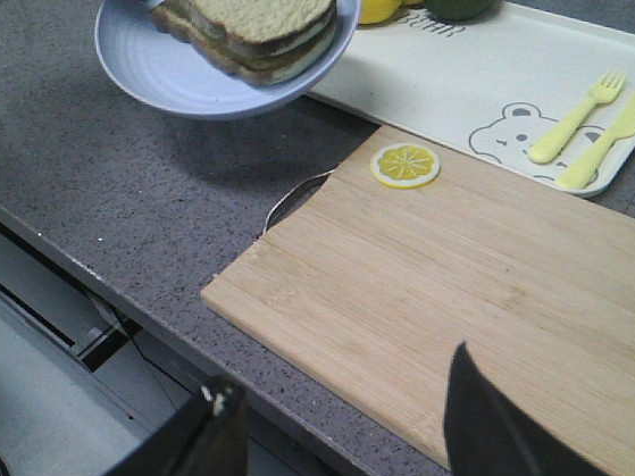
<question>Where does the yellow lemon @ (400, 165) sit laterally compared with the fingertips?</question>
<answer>Looks like 2.1 inches to the right.</answer>
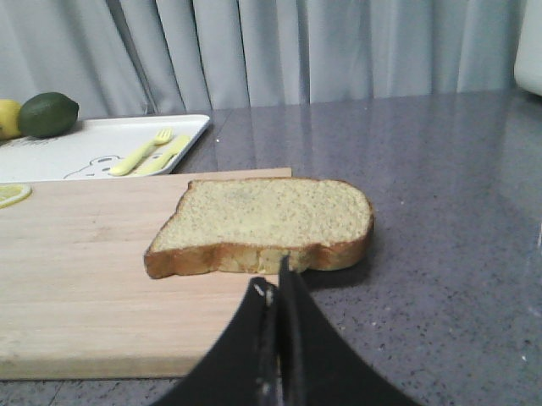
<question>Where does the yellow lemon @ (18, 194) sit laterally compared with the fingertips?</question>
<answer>Looks like 9.4 inches to the left.</answer>
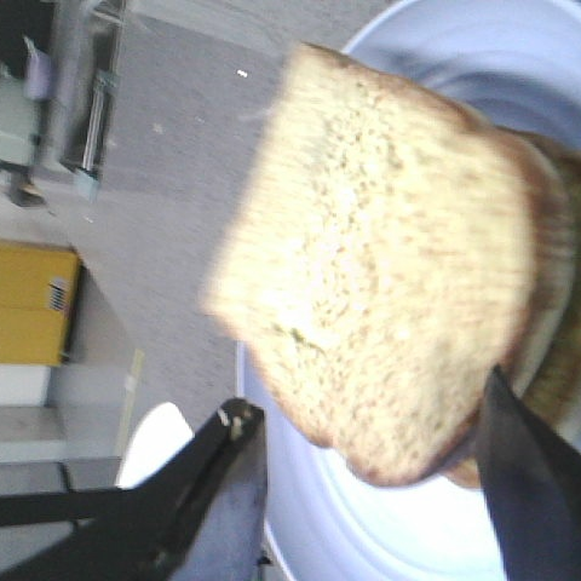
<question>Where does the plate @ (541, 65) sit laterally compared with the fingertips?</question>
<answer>Looks like 2.0 inches to the right.</answer>
